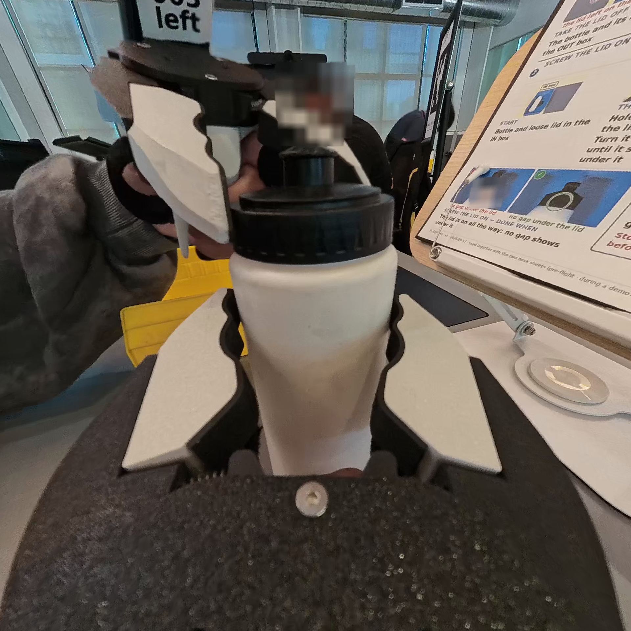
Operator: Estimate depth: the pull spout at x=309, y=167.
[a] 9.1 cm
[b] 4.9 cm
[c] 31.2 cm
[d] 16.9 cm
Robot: a
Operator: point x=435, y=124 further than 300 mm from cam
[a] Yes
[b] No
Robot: a
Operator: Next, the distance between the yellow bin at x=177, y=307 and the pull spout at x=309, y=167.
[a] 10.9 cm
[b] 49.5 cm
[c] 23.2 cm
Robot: c
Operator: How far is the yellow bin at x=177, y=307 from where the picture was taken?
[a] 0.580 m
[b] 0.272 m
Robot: b
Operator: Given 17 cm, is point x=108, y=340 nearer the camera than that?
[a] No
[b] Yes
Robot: a
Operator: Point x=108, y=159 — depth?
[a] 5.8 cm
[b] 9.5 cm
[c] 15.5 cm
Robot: c
